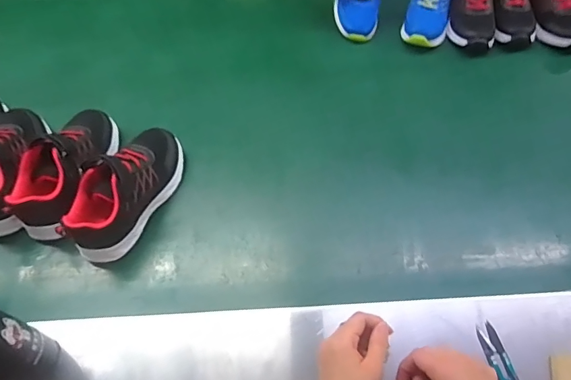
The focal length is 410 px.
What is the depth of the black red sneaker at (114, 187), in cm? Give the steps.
Opposite edges: (172, 133), (81, 254)
True span parallel to the image plane ≈ 21.4 cm
Span in pixels = √((172 − 81)² + (254 − 133)²) = 151 px
Distance = focal length × true span / span in pixels = 410 × 21.4 / 151 = 58.1 cm
